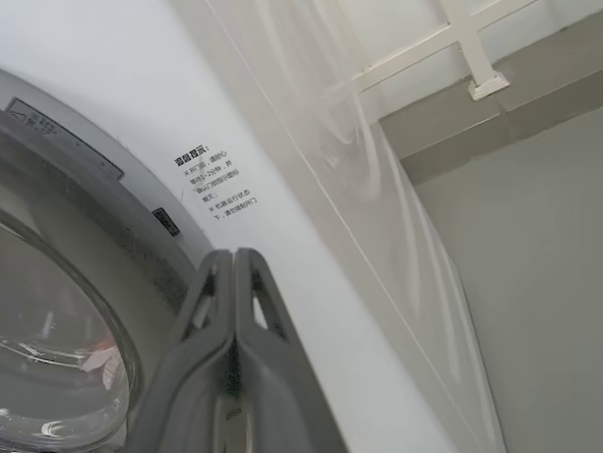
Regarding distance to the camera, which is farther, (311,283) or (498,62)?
(498,62)

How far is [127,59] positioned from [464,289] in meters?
0.651

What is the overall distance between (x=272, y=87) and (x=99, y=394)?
1.149 feet

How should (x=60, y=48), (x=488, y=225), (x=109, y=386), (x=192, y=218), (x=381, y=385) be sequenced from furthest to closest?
(x=488, y=225) → (x=109, y=386) → (x=381, y=385) → (x=192, y=218) → (x=60, y=48)

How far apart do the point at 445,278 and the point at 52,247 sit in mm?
500

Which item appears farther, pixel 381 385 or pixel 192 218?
pixel 381 385

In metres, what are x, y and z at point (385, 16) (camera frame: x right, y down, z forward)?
(0.176, -0.440, 1.053)

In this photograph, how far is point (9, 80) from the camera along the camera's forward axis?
0.817 ft

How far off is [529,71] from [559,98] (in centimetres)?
11.6

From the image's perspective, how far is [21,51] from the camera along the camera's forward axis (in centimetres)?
23.9

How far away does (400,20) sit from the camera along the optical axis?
1057 mm

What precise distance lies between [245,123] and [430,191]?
797mm

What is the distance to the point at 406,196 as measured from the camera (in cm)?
63.1

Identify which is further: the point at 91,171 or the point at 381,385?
the point at 381,385

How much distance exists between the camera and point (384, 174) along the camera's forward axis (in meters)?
0.556

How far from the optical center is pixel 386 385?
35.5cm

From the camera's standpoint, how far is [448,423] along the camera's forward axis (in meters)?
0.390

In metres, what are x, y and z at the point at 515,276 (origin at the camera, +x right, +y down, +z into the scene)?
(0.295, 0.069, 0.763)

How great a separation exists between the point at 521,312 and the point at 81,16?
65.7 cm

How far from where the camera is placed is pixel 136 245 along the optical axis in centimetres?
25.1

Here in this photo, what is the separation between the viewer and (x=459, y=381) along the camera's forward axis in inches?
19.15

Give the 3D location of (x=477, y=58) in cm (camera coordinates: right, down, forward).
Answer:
(34.1, -33.0, 101.6)

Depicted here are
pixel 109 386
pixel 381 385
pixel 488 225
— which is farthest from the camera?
pixel 488 225
